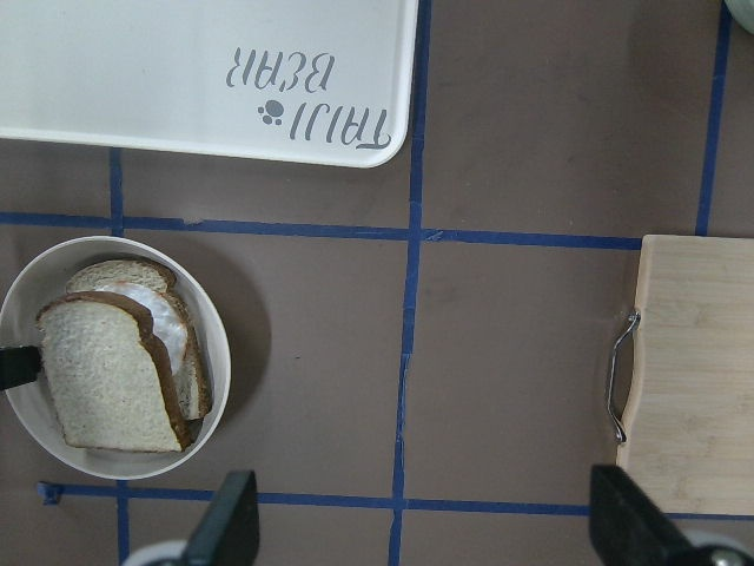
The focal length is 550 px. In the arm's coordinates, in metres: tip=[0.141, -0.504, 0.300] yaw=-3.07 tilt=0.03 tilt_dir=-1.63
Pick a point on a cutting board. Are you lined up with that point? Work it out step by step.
Cutting board: at (687, 451)
Spot straight below the gripper: (393, 322)
Gap right in the image ≈ 0.245 m
Gap up in the image ≈ -0.115 m
Image right, in the arm's axes = (cos(yaw), sin(yaw)) = (cos(-3.07), sin(-3.07)) = (-0.997, -0.072)
Image up, in the arm's axes = (-sin(yaw), cos(yaw)) = (0.072, -0.997)
Move = gap right × image right + gap up × image up = 0.245 × (-0.997, -0.072) + (-0.115) × (0.072, -0.997) = (-0.253, 0.097) m
Goal = tip + move = (0.141, -0.504) + (-0.253, 0.097) = (-0.112, -0.407) m
Distance to move = √((-0.253)² + 0.097²) = 0.271 m
Lined up (within 0.02 m)? 0.271 ≥ 0.02, so no
